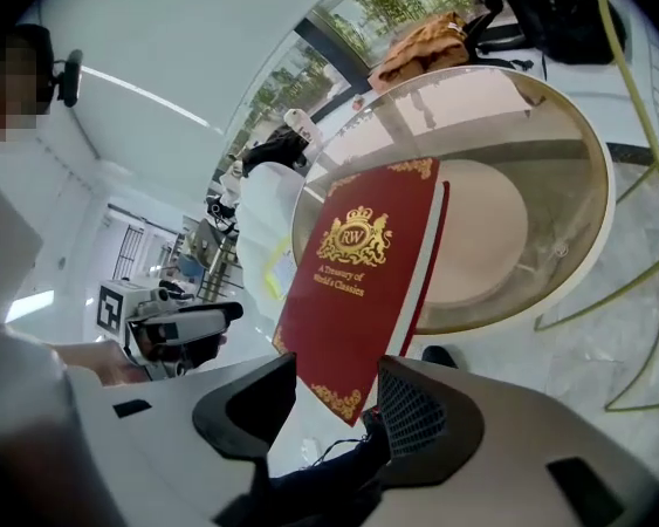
Of pixel [215, 280] and pixel [208, 157], which lies nearer to the camera? Pixel [208, 157].
Find the distance between pixel [259, 254] and pixel [208, 157]. [cm] 101.0 centimeters.
Give the 3D distance separating pixel [221, 162] and pixel [176, 324]. [cm] 171.5 centimeters.
Pixel [176, 324] — depth? [cm] 15.1 centimeters.
whether pixel [221, 162] is farther from the viewer than pixel [246, 244]
Answer yes or no. Yes.
How far off is pixel [277, 268] from whoever took this picture? [cm] 93.2 centimeters.
i need the depth for pixel [259, 254]
[cm] 109.1 centimeters.
